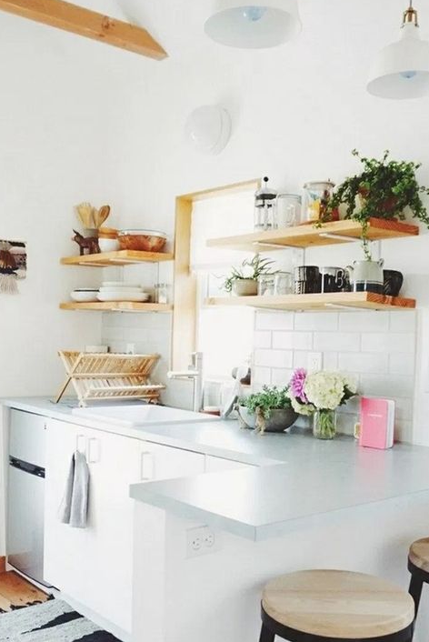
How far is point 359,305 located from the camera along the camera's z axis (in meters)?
2.62

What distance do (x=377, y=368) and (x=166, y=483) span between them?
4.31ft

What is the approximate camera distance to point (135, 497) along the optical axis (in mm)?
1699

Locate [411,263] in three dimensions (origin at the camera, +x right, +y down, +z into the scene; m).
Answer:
(0.75, -0.22, 2.74)

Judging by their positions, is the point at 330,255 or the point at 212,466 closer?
the point at 212,466

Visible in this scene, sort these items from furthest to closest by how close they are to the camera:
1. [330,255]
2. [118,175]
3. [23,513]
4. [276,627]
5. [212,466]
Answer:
[118,175] > [23,513] > [330,255] > [212,466] > [276,627]

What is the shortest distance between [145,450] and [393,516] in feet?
3.35

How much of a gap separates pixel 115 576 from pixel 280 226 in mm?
1656

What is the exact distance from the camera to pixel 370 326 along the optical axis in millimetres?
2876

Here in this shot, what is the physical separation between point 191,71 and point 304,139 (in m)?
0.97

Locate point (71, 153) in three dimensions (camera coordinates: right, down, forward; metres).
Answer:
(-0.84, -0.98, 4.24)

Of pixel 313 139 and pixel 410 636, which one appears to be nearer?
pixel 410 636

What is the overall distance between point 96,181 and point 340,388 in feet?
7.58

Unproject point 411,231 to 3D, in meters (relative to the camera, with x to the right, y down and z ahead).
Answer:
(0.73, -0.33, 2.67)

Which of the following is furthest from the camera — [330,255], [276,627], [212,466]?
[330,255]

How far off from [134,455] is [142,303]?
1134mm

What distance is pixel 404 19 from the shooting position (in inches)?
82.3

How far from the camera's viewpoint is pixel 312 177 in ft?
10.3

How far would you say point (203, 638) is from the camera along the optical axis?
5.72 feet

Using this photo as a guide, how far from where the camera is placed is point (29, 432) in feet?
11.9

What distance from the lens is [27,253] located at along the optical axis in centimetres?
405

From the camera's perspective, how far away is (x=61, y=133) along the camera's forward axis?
419 cm

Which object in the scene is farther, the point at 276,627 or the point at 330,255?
the point at 330,255
